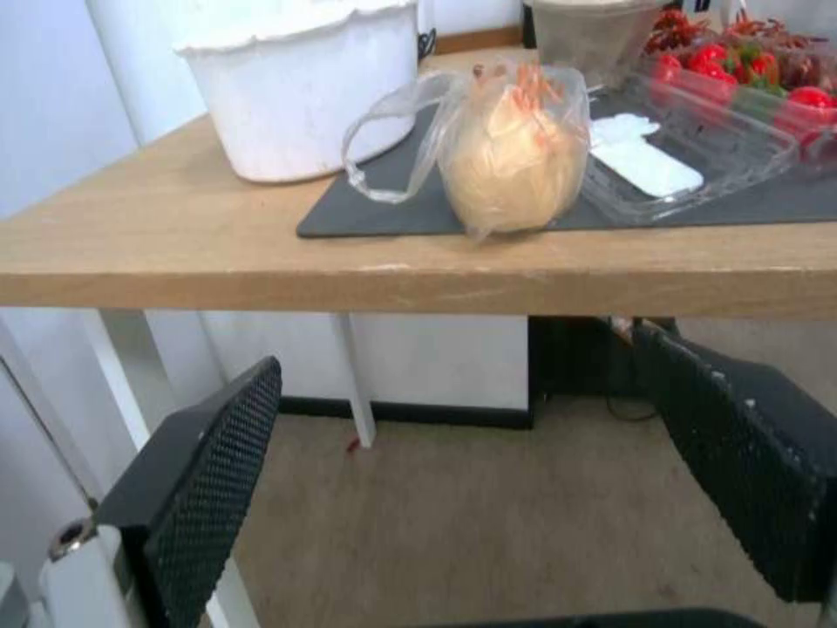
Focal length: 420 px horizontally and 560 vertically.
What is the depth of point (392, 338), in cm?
107.2
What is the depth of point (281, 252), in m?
0.282
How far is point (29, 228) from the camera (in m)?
0.404
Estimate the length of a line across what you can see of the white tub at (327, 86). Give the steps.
Actual size: about 18.5 cm
Edges: (213, 120), (417, 60)
Size in pixels = sqrt((417 - 213)^2 + (120 - 60)^2) = 213 px
